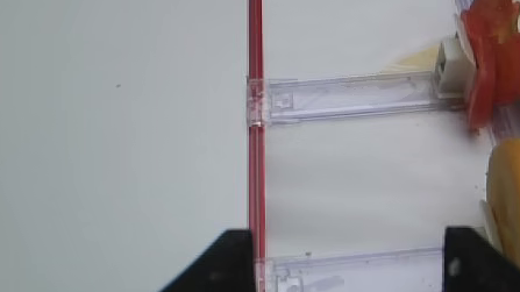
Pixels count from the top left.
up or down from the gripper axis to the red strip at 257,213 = down
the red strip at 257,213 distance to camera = 360 mm
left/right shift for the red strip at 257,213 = left by 55 mm
